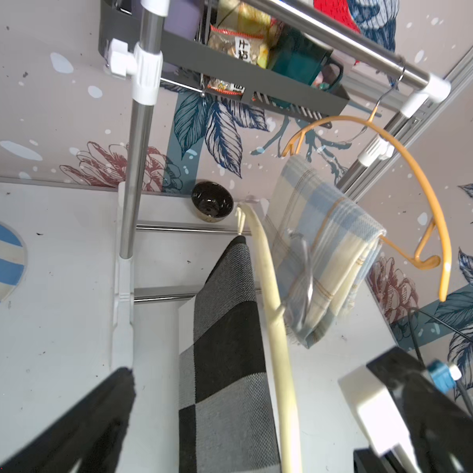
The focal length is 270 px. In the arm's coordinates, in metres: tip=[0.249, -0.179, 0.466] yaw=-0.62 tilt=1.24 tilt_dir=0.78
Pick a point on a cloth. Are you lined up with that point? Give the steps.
Cloth: pixel (310, 207)
Where the gripper would land, going straight down: (137, 459)
Offset right in the image ≈ 0.158 m
Offset up in the image ≈ 0.311 m
Image right, in the arm's axes = (cos(yaw), sin(yaw)) = (cos(-0.62), sin(-0.62)) = (0.814, -0.581)
Image up, in the arm's axes = (-sin(yaw), cos(yaw)) = (0.581, 0.814)
Move = offset right × image right + offset up × image up = 0.158 × (0.814, -0.581) + 0.311 × (0.581, 0.814) = (0.309, 0.161) m
New position = tip + move = (0.249, -0.179) + (0.309, 0.161) = (0.558, -0.018) m
Length of the move = √(0.309² + 0.161²) = 0.348 m
Lined up (within 0.02 m)? 0.348 ≥ 0.02, so no
